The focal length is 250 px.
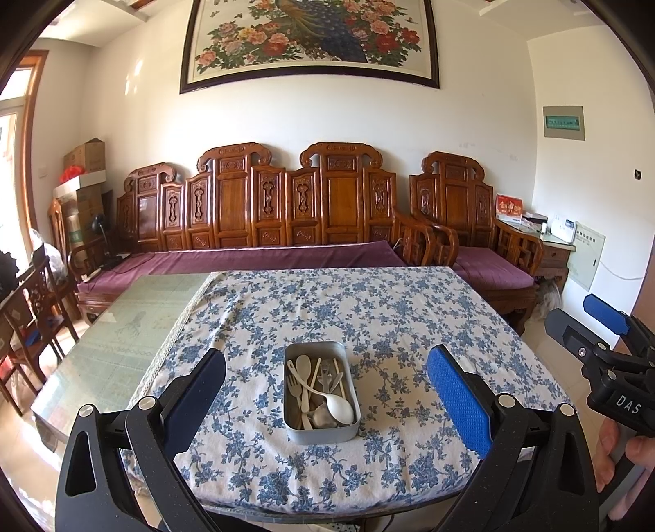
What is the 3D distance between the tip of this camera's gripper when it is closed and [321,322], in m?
0.541

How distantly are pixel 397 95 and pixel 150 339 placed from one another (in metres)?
1.858

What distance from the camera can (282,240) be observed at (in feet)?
5.159

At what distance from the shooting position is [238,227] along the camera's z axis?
60.56 inches

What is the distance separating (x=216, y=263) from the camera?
1.321m

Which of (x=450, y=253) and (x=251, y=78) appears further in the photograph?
(x=251, y=78)

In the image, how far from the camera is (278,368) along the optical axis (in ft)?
1.682

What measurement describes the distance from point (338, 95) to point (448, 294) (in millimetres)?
1390

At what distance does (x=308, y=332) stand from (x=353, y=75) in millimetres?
1610

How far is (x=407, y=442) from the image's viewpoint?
34.7 cm

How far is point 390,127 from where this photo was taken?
1.417 meters

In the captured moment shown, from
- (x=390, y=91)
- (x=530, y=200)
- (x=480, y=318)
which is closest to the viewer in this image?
(x=480, y=318)

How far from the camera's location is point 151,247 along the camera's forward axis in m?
1.527

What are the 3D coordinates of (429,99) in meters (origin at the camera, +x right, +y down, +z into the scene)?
(0.709, -1.245, 1.316)

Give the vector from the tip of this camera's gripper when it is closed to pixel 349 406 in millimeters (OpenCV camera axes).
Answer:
(39, 186, 265)

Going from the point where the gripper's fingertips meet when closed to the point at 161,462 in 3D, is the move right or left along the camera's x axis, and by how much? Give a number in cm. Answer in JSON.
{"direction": "left", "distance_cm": 4.3}

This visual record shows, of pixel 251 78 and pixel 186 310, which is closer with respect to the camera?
pixel 186 310

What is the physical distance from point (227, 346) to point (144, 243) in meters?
1.528

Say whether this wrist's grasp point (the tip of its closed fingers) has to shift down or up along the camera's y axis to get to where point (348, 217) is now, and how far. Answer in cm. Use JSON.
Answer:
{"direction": "up", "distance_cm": 41.7}

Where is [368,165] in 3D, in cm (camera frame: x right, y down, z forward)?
(26.2, -71.8, 148.0)

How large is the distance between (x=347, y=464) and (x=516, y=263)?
1614 mm

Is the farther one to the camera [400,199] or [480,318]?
[400,199]

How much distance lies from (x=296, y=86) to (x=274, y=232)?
1005mm

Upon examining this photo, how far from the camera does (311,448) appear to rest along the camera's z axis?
1.137ft

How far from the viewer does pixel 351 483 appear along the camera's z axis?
0.285 metres

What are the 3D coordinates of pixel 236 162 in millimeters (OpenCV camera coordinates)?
(-591, -755, 1436)

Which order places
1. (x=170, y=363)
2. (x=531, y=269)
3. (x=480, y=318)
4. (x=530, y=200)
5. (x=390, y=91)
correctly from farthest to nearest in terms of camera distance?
1. (x=530, y=200)
2. (x=390, y=91)
3. (x=531, y=269)
4. (x=480, y=318)
5. (x=170, y=363)
